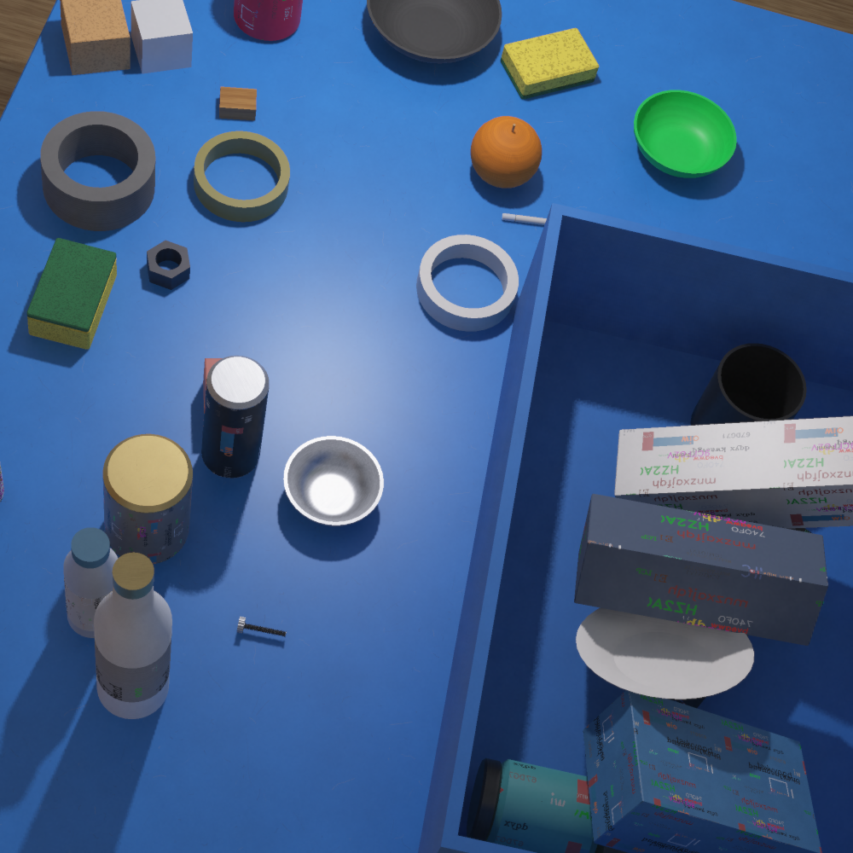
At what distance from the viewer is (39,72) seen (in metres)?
1.763

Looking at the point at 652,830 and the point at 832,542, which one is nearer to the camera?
the point at 652,830

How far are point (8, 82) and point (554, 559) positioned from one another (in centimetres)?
156.2

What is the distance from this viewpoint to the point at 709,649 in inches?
56.37

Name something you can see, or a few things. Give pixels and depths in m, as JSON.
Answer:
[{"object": "bowl", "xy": [437, 26], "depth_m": 1.867}, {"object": "box", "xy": [701, 570], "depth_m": 1.403}]

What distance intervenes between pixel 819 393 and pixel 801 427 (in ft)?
0.727

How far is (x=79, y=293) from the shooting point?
159.7cm

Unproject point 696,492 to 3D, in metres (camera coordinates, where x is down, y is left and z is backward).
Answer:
(0.057, -0.233, -1.492)

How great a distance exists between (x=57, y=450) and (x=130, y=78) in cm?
43.8

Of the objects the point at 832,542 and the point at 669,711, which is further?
the point at 832,542

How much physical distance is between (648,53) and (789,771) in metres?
0.850

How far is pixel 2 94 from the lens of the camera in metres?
2.737

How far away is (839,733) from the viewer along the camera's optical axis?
153.0 centimetres

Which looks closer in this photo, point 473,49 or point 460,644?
point 460,644

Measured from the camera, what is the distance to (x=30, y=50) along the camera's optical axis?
9.147 feet

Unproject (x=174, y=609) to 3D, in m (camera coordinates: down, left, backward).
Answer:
(0.158, 0.218, -1.498)

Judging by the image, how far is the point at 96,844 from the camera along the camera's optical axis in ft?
4.560

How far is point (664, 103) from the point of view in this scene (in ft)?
6.027
